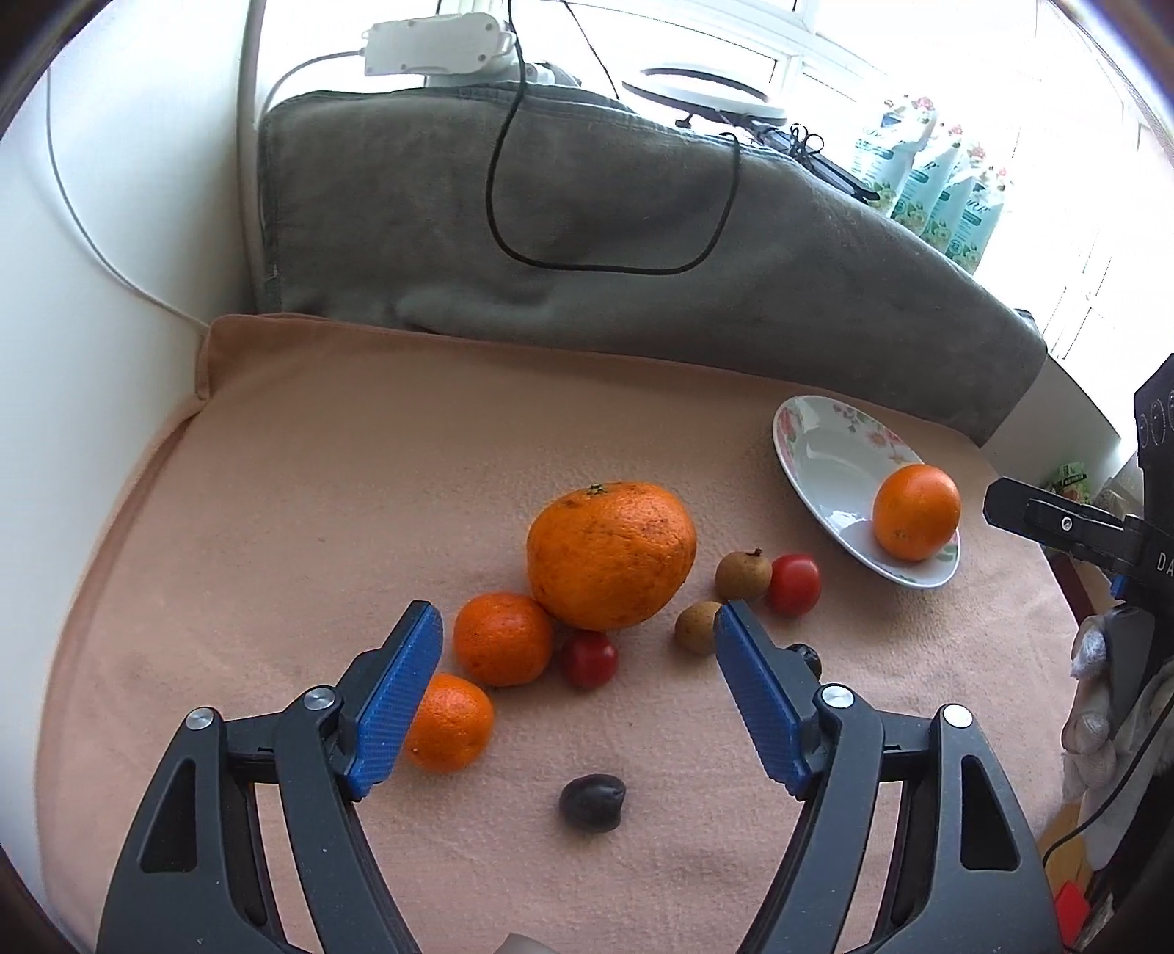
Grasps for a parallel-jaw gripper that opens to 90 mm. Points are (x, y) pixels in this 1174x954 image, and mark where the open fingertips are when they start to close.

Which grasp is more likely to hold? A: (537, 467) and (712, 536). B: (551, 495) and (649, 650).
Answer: B

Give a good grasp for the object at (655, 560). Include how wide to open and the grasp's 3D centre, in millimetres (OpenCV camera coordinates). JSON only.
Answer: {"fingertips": [[532, 507], [648, 646]], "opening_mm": 78, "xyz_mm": [3, 34, 179]}

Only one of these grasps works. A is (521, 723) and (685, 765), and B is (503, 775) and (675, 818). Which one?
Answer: B

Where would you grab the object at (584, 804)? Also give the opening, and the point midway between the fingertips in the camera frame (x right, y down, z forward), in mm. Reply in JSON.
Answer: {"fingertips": [[578, 749], [602, 858]], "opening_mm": 46, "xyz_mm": [4, 119, 139]}

